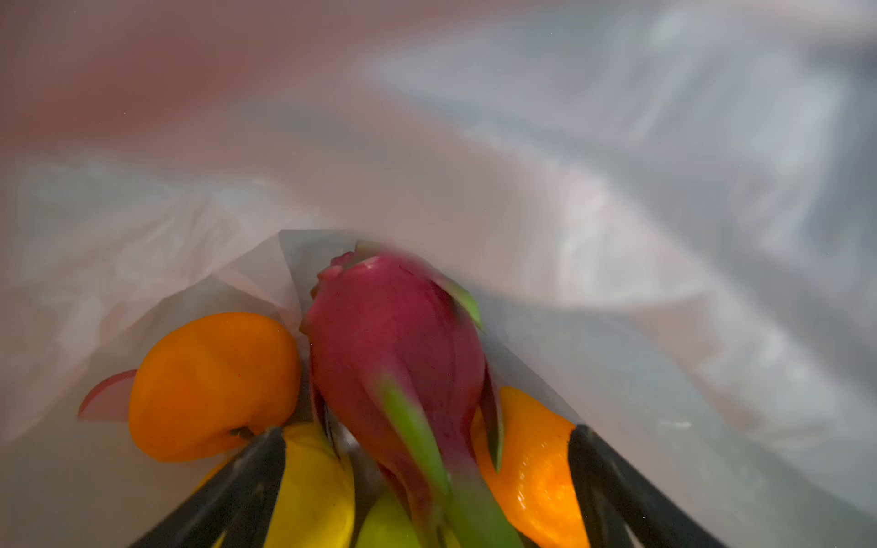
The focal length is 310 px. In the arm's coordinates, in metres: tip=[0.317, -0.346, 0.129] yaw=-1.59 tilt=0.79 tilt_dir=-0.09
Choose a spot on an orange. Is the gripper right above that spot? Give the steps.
Orange: at (217, 379)
Going straight down, the gripper lands at: (421, 434)
Error right in the image ≈ -0.091 m
Error up in the image ≈ 0.018 m
Image right, in the arm's axes = (cos(yaw), sin(yaw)) = (cos(-1.59), sin(-1.59)) = (-0.019, -1.000)
Image up, in the arm's axes = (-sin(yaw), cos(yaw)) = (1.000, -0.019)
Move = error right × image right + error up × image up = -0.091 × (-0.019, -1.000) + 0.018 × (1.000, -0.019) = (0.020, 0.091) m
Goal = tip + move = (0.317, -0.346) + (0.020, 0.091) = (0.337, -0.255) m
Length of the move = √(0.020² + 0.091²) = 0.093 m
Lined up (within 0.02 m)? 0.093 ≥ 0.02, so no
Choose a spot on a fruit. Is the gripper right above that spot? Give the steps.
Fruit: at (388, 529)
Going straight down, the gripper lands at: (421, 434)
Error right in the image ≈ -0.012 m
Error up in the image ≈ -0.043 m
Image right, in the arm's axes = (cos(yaw), sin(yaw)) = (cos(-1.59), sin(-1.59)) = (-0.019, -1.000)
Image up, in the arm's axes = (-sin(yaw), cos(yaw)) = (1.000, -0.019)
Move = error right × image right + error up × image up = -0.012 × (-0.019, -1.000) + (-0.043) × (1.000, -0.019) = (-0.043, 0.013) m
Goal = tip + move = (0.317, -0.346) + (-0.043, 0.013) = (0.274, -0.333) m
Length of the move = √((-0.043)² + 0.013²) = 0.045 m
Lined up (within 0.02 m)? 0.045 ≥ 0.02, so no
